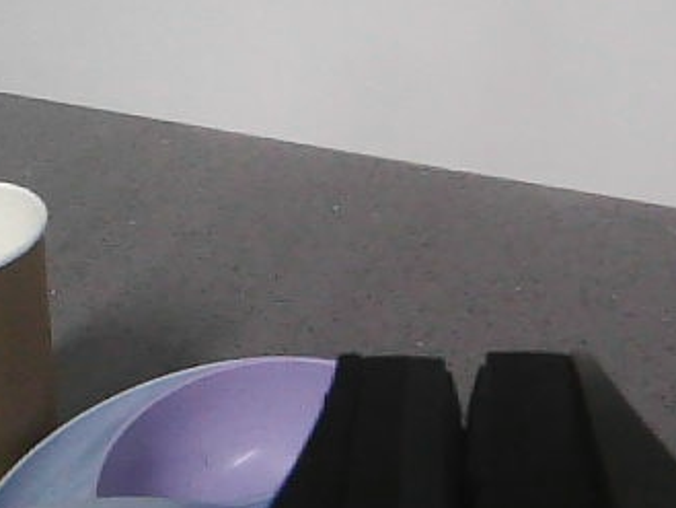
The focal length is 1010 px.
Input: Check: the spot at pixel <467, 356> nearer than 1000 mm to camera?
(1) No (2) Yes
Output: 2
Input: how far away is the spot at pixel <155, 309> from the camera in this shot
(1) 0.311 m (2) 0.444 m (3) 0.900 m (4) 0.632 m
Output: 4
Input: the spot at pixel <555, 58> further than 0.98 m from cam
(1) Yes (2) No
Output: 2
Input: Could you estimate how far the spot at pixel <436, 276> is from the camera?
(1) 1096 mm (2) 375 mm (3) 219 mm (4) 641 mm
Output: 4
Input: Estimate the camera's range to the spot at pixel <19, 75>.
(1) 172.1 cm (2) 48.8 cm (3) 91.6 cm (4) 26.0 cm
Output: 3
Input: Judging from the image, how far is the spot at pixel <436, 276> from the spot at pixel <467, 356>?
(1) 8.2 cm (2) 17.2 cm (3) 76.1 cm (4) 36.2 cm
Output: 1
